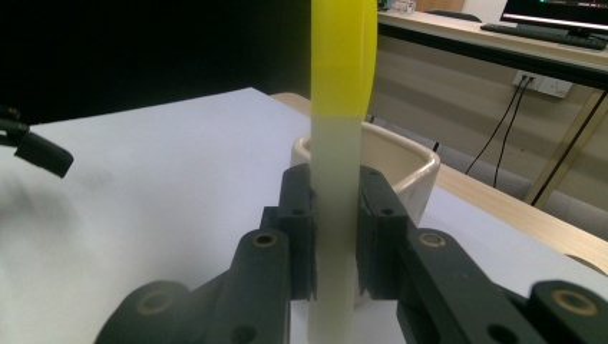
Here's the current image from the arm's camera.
How far is the spot at x=234, y=209 from me, looking through this camera in centimeters?
Answer:
30.3
Is the spot at x=36, y=187 further away from the camera than the spot at x=350, y=250?
Answer:
yes
Say how far the spot at x=248, y=230 is from the spot at x=112, y=290. I need it in centimeters.
Answer:
11.1
Looking at this photo, what's the depth of the spot at x=502, y=50 in centimeters?
Answer:
88.4
